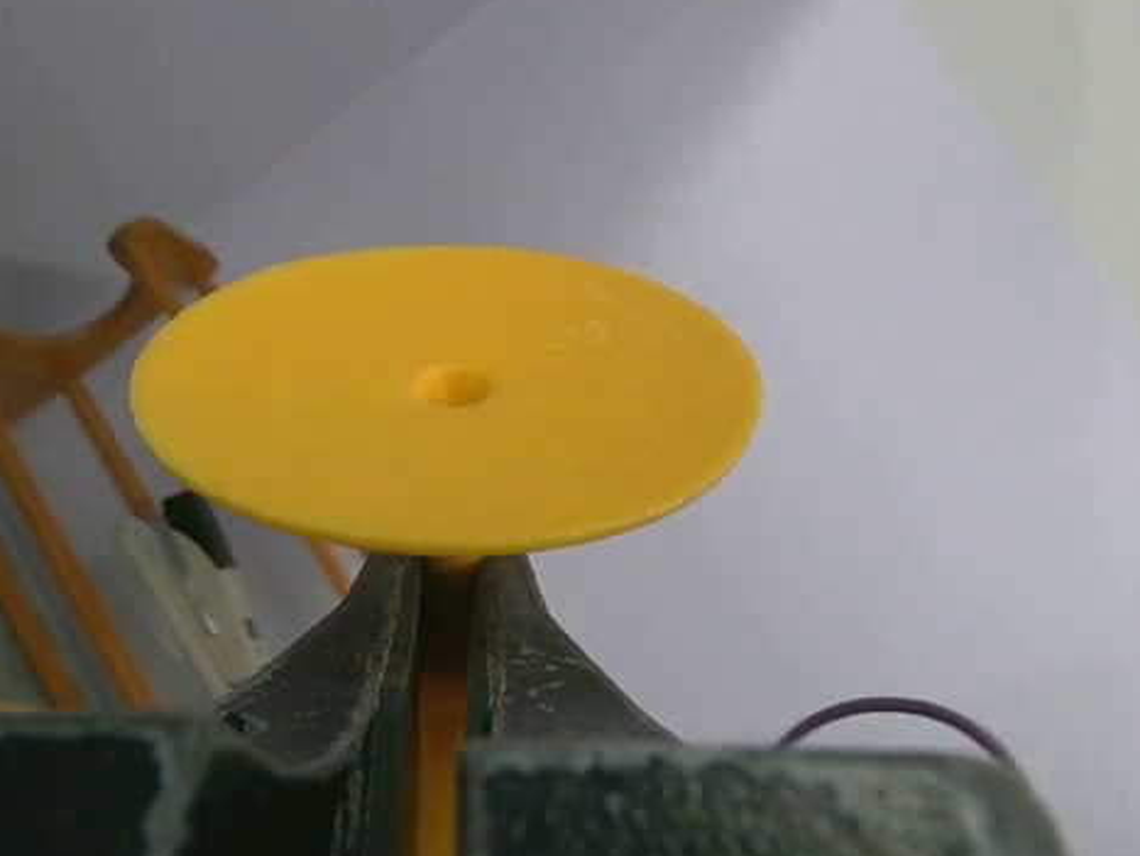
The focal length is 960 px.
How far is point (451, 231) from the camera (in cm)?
82.0
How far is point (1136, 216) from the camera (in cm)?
75.9
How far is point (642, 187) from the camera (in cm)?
80.2
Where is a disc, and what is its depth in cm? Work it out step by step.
Pixel: (412, 399)
Edges: (133, 402), (759, 402)
Span in pixels = 759 − 133 = 626 px
True span ≈ 6.9 cm
Distance = focal length × true span ÷ span in pixels = 960 × 6.9 ÷ 626 = 10.6 cm
